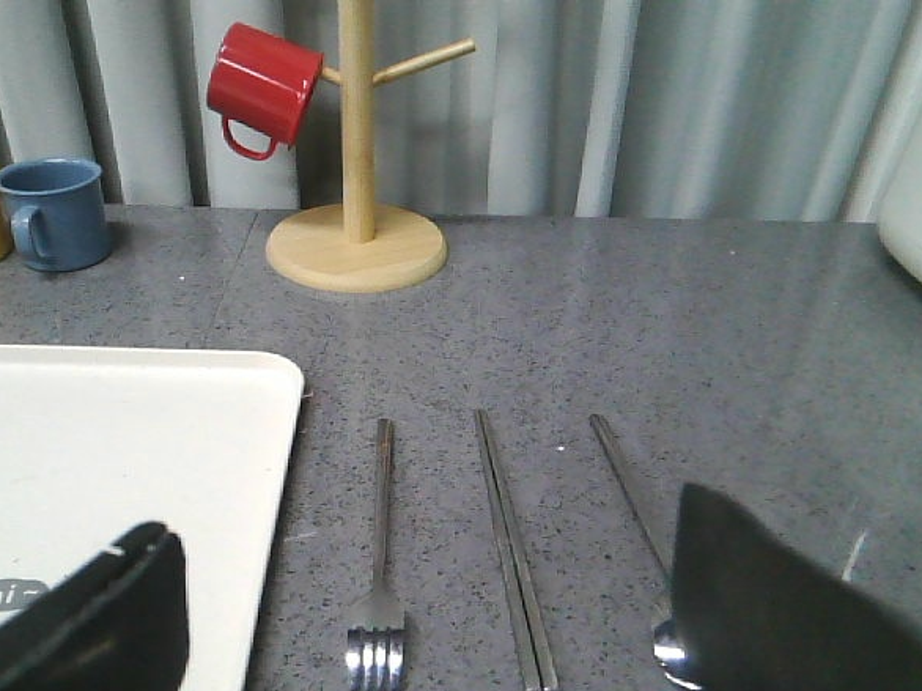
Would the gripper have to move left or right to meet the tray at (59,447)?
Left
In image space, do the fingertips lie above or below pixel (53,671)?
Above
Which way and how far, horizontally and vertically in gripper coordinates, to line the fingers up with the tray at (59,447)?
Left: 20.3 cm, down: 12.4 cm
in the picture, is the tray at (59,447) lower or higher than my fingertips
Higher
